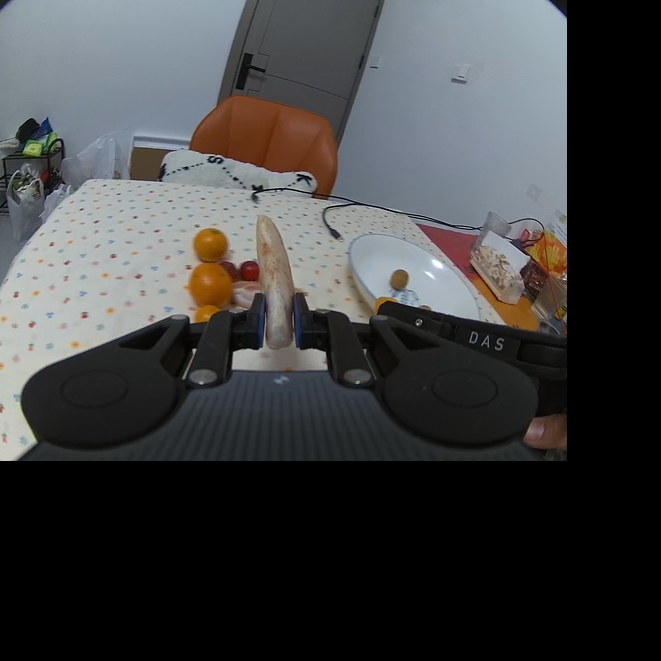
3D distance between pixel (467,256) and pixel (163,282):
64.3 cm
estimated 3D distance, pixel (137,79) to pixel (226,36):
57.4 cm
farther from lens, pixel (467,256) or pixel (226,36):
Pixel (226,36)
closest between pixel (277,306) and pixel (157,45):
Pixel (277,306)
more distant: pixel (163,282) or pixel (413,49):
Pixel (413,49)
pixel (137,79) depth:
116.4 cm
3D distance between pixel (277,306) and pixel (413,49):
159.5 cm
